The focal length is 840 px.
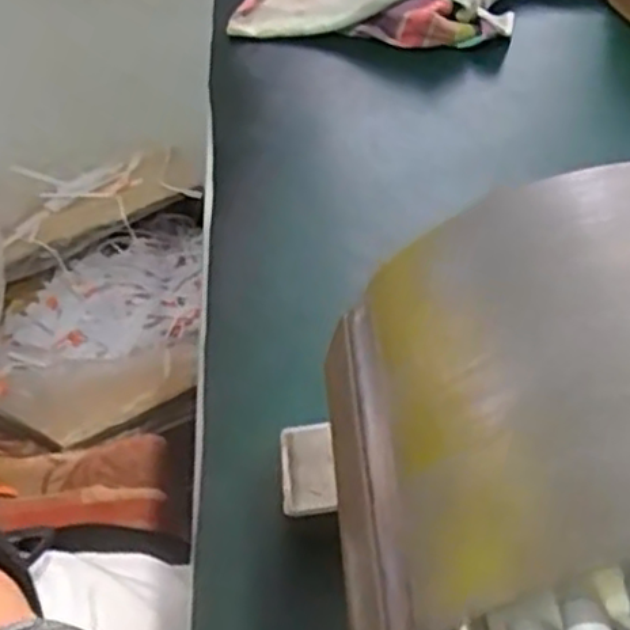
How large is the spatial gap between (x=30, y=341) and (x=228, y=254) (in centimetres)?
67.1

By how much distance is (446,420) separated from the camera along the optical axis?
0.20 meters

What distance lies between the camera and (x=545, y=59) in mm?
532

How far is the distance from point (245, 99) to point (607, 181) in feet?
1.23

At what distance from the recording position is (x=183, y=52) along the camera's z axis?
1.24 metres

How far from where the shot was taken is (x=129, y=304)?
1.06 meters

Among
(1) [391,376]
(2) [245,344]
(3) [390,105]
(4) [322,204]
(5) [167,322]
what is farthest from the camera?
(5) [167,322]

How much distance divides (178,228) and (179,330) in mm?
203

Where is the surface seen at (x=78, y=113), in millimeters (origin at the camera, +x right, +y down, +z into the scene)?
(-373, -321, 1335)

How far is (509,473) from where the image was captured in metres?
0.20

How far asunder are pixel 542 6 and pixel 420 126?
0.16 m

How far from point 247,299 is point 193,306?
0.63 meters

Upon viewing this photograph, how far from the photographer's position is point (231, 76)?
0.54m

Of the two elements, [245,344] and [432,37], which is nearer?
[245,344]

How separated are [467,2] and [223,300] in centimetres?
25.5

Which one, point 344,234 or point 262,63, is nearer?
point 344,234

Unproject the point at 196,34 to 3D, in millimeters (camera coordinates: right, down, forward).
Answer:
(-177, -418, 1228)

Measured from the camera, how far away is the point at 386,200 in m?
0.46

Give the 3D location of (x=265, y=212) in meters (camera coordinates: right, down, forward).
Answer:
(-0.027, -0.056, 0.456)

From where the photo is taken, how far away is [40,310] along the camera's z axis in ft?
3.51

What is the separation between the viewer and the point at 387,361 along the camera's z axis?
21.0cm

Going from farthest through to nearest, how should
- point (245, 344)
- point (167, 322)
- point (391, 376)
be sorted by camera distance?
point (167, 322) > point (245, 344) > point (391, 376)

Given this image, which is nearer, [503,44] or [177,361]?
[503,44]
